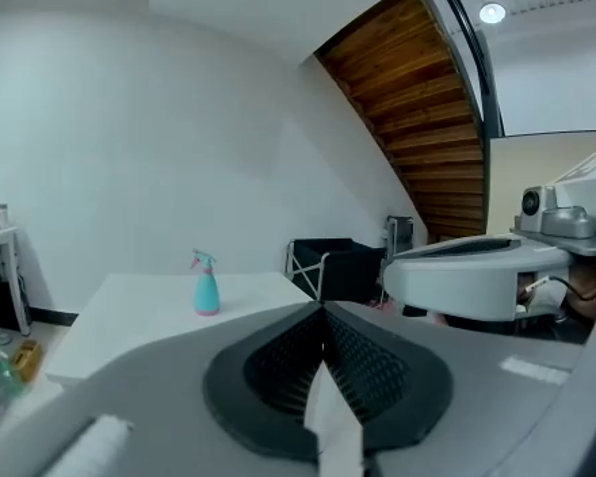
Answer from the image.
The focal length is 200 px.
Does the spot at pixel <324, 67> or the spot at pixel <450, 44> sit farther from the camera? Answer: spot at pixel <324, 67>
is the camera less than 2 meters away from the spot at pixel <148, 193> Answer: yes
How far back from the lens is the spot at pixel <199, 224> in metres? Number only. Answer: 1.50
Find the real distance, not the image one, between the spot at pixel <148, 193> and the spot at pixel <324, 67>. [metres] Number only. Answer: 2.05
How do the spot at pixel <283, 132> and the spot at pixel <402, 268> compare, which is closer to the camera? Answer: spot at pixel <402, 268>
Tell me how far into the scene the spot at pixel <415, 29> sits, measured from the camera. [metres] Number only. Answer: 0.92
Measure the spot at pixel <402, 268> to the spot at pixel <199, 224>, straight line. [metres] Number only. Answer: 1.61
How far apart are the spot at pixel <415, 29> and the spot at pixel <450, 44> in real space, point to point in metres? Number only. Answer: 0.31
